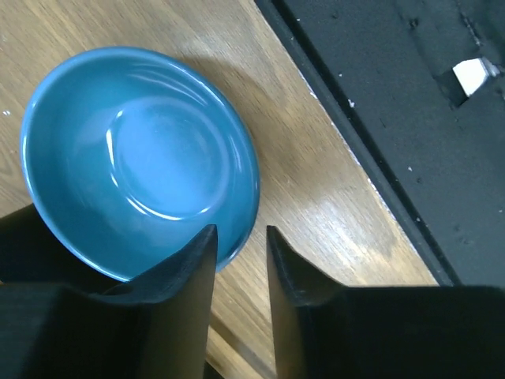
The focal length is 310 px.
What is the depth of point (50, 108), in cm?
14.0
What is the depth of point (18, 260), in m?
0.15
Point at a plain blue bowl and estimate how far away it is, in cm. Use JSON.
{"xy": [143, 151], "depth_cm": 17.2}
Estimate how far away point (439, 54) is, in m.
0.14
